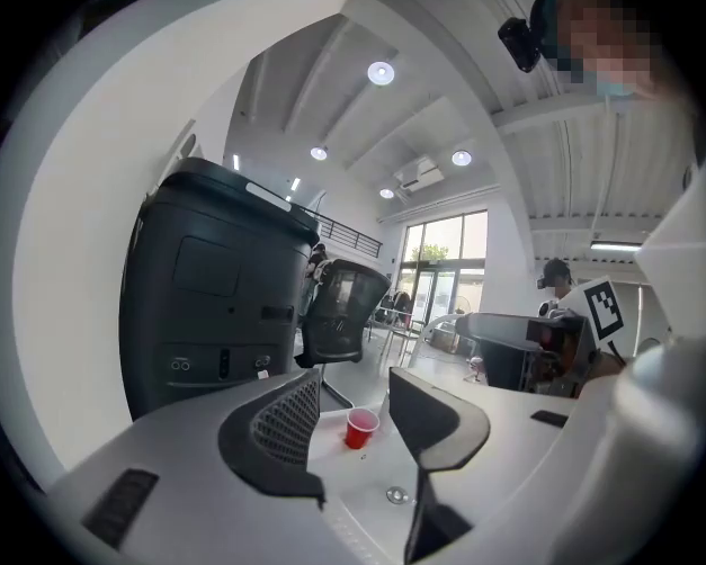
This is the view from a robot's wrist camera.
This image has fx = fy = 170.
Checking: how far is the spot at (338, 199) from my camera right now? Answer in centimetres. Roughly 620.2 cm from the viewpoint.
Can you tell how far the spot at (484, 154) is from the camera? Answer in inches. It's about 132.5 in away.
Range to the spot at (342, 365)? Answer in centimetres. 199.2 cm.
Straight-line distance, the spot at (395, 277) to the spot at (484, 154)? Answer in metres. ~4.979 m
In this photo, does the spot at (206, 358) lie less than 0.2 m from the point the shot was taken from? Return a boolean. False
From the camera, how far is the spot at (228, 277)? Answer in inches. About 14.7 in.
